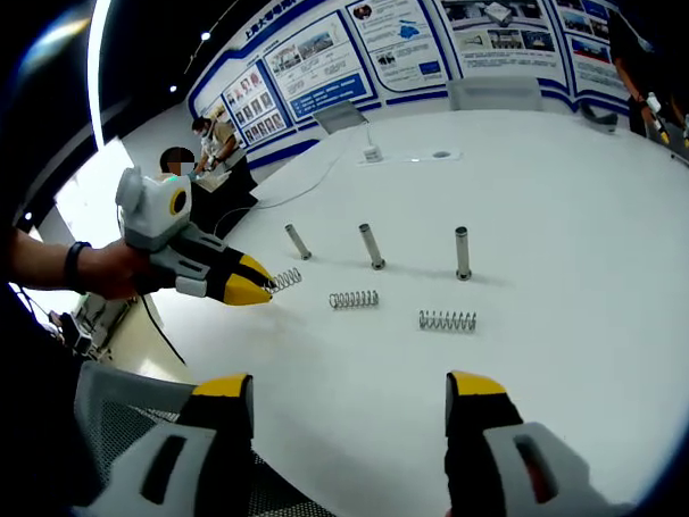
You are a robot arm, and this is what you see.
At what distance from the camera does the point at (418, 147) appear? ~21.8 in.
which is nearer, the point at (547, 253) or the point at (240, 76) The point at (547, 253).
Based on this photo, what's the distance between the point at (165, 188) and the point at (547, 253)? ~15.2 in.
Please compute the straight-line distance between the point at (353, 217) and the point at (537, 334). ~12.4 in.
